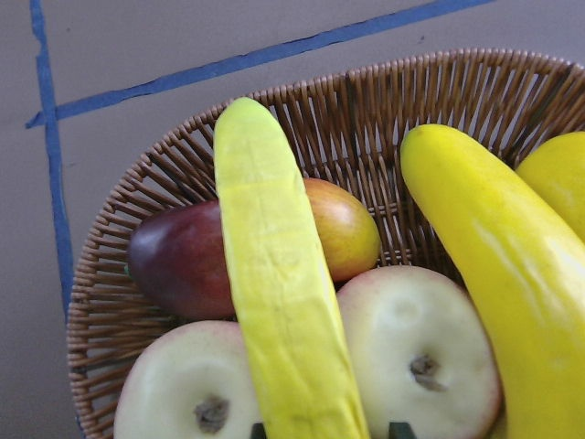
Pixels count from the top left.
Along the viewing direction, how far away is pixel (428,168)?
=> 182 millimetres
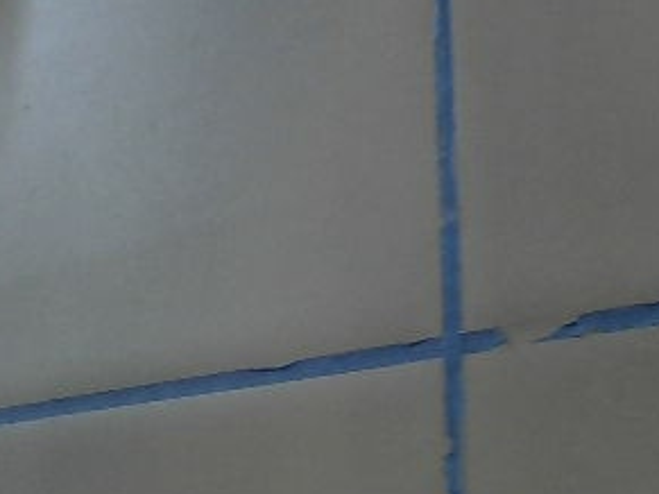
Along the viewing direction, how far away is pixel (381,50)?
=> 539 millimetres
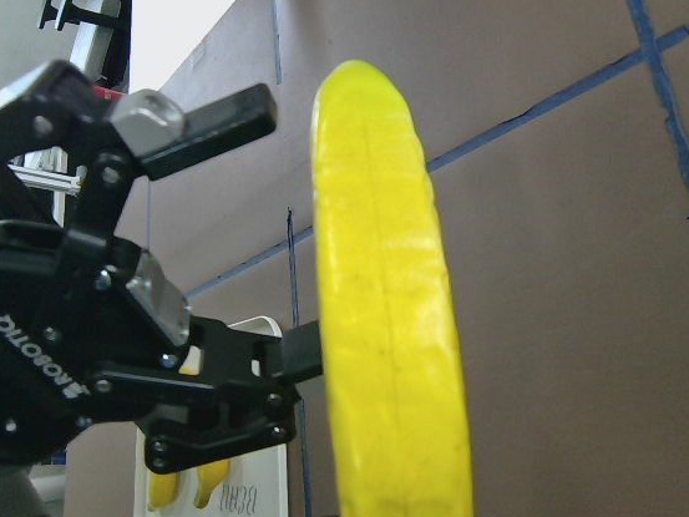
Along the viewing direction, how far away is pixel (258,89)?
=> 171 millimetres
